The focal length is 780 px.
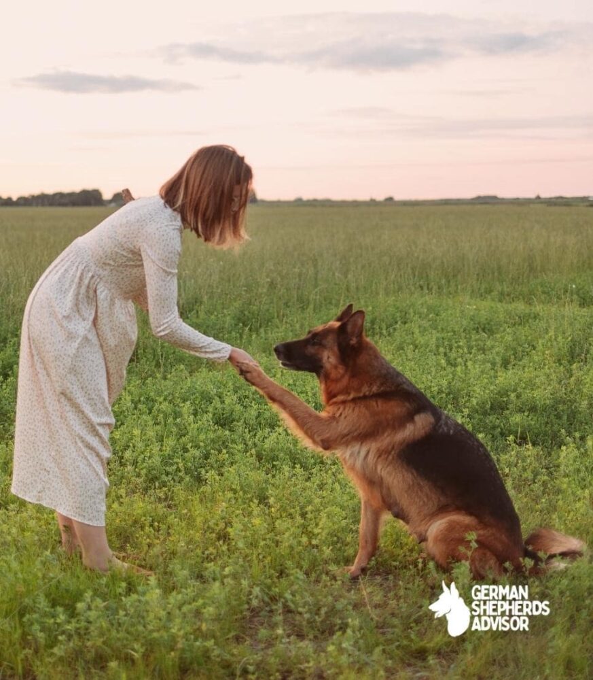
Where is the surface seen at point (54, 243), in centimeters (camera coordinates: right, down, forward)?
(-560, -222, 1808)

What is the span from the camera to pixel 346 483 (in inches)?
215

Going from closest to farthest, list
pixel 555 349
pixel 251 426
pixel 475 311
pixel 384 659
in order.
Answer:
pixel 384 659, pixel 251 426, pixel 555 349, pixel 475 311

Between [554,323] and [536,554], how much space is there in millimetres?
5944

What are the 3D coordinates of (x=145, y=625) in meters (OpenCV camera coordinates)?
(-0.66, 1.25, 3.44)

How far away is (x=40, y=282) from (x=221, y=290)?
760 cm

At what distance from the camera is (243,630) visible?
12.0 ft

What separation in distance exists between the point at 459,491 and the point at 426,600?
1.83 feet

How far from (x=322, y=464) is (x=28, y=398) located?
99.7 inches

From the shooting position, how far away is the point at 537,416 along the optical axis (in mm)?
6715

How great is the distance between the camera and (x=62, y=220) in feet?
124

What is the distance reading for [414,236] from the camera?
19.8 meters

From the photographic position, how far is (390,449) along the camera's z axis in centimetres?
415

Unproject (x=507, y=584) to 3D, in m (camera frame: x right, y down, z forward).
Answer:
(1.00, 1.16, 3.70)

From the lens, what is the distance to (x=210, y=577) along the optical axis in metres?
3.93

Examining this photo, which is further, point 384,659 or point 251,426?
point 251,426

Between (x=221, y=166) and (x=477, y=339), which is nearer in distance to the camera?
(x=221, y=166)

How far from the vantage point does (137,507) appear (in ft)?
15.9

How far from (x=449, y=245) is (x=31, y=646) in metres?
14.1

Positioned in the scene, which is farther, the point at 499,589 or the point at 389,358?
the point at 389,358

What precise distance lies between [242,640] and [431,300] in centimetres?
832

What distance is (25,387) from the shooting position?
13.1 ft

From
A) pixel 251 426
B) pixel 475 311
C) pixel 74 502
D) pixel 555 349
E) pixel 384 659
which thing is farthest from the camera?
pixel 475 311
